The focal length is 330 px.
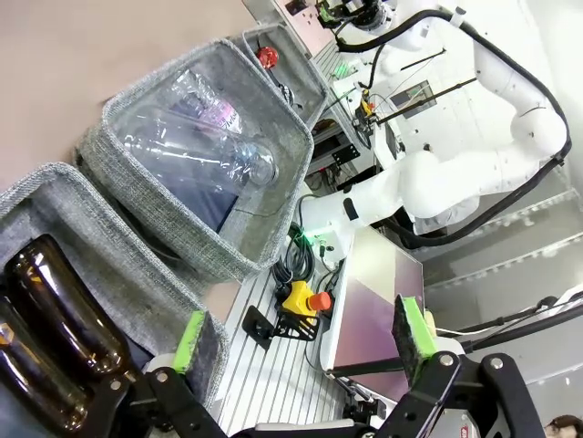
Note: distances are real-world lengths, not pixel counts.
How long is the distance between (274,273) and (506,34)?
3171 millimetres

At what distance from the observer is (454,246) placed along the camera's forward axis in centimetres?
329.1

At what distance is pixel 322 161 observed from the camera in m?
2.032

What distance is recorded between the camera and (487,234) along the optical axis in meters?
3.079

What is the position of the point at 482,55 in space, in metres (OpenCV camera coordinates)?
(0.402, -0.356, 0.549)

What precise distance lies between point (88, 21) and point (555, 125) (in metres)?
0.843

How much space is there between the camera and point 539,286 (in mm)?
2321

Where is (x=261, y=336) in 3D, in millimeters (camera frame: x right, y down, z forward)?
(-59, 222, 627)

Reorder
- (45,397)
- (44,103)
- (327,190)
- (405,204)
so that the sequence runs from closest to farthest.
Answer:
1. (45,397)
2. (44,103)
3. (405,204)
4. (327,190)

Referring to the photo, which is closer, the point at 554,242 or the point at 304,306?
the point at 304,306

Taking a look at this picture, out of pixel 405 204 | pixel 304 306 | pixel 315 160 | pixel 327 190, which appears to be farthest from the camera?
pixel 327 190

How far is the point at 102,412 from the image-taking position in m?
0.075

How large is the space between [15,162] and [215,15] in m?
0.580

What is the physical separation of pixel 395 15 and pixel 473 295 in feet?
9.371

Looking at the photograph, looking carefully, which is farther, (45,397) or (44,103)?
(44,103)

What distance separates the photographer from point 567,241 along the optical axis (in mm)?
2349

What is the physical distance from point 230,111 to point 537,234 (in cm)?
334.5

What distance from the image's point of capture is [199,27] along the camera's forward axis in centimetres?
55.6

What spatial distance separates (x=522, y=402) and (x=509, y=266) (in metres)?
3.300

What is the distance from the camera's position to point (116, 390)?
0.085 m

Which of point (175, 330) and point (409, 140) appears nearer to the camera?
point (175, 330)

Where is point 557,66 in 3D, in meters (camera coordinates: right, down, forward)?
(2.473, -1.469, 2.079)

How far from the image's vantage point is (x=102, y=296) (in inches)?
10.40
